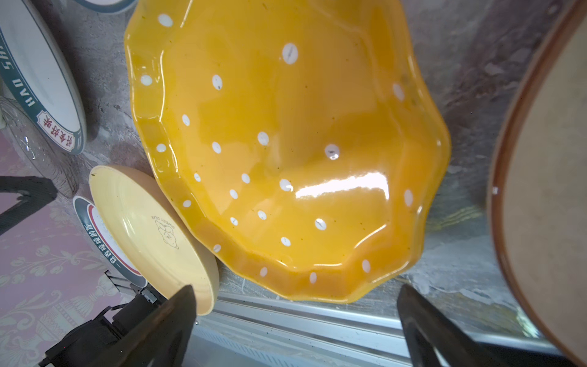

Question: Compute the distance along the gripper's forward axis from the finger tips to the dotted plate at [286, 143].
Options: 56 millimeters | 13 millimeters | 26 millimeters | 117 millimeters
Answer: 56 millimeters

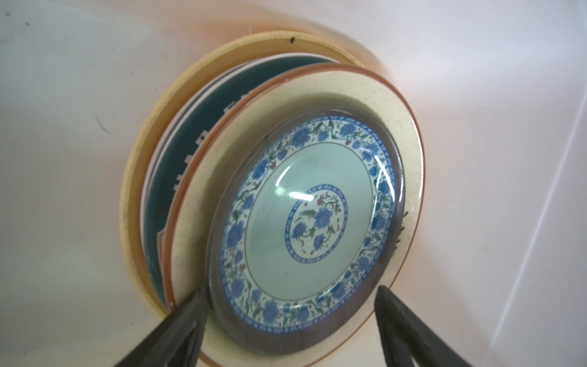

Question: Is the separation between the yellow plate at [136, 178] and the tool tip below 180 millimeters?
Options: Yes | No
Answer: Yes

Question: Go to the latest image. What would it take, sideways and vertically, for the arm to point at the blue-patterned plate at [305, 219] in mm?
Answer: 10 millimeters to the right / 12 millimeters up

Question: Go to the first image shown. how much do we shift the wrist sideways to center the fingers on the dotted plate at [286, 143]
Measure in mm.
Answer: 4 millimeters to the left

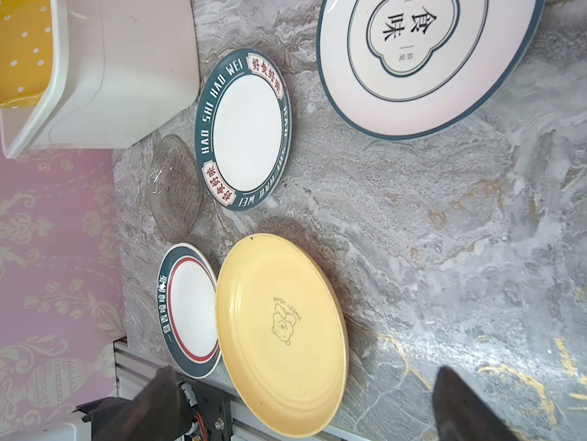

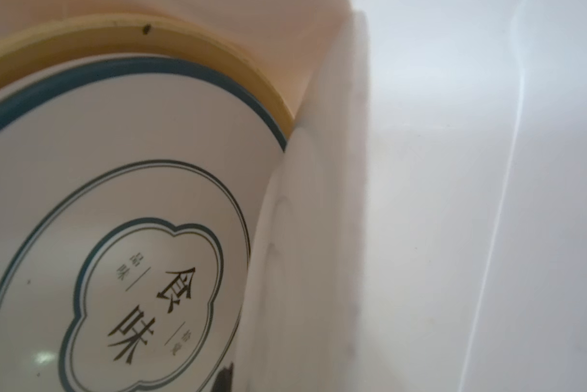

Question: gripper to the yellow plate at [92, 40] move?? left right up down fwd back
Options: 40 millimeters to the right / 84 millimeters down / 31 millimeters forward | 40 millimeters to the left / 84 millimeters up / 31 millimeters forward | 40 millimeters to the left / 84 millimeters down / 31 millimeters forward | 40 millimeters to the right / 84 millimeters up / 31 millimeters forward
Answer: 40 millimeters to the left / 84 millimeters up / 31 millimeters forward

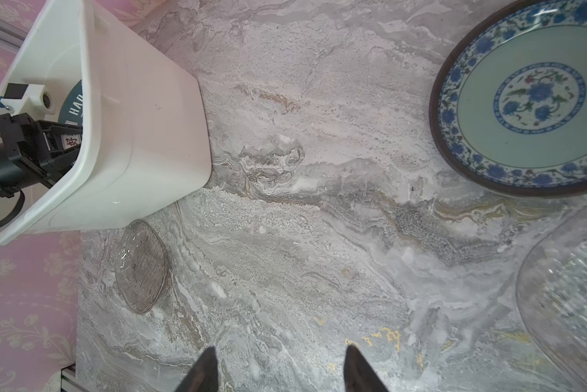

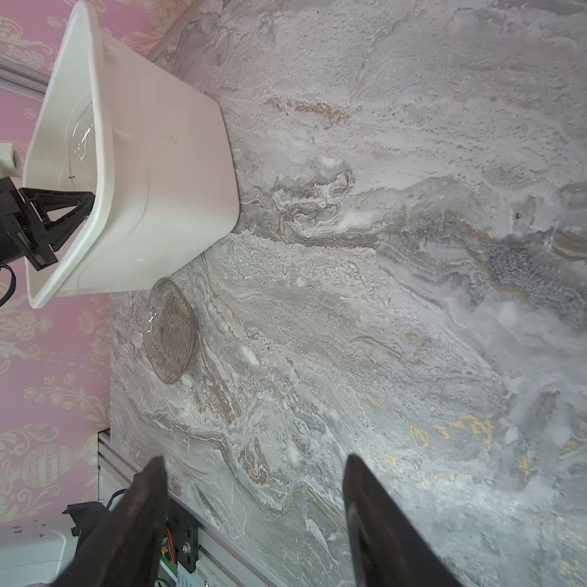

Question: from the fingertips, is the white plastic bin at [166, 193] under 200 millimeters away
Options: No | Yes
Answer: No

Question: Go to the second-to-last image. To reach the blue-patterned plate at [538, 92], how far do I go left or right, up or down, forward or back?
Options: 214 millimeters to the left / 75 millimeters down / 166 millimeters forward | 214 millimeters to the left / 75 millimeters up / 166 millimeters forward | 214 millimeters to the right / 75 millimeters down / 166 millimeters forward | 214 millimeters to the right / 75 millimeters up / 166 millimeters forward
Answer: 214 millimeters to the right / 75 millimeters up / 166 millimeters forward

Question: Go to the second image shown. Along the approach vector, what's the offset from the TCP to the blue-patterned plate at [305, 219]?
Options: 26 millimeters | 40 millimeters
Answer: 40 millimeters

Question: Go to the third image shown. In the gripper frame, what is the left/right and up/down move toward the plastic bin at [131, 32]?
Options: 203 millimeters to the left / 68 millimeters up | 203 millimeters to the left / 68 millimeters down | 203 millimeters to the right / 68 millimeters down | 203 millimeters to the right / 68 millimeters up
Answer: 203 millimeters to the left / 68 millimeters up

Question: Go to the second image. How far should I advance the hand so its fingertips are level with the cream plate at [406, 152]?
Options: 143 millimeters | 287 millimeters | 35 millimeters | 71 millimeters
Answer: 71 millimeters

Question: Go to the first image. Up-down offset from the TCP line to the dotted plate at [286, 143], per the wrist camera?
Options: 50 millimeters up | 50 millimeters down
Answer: 50 millimeters up

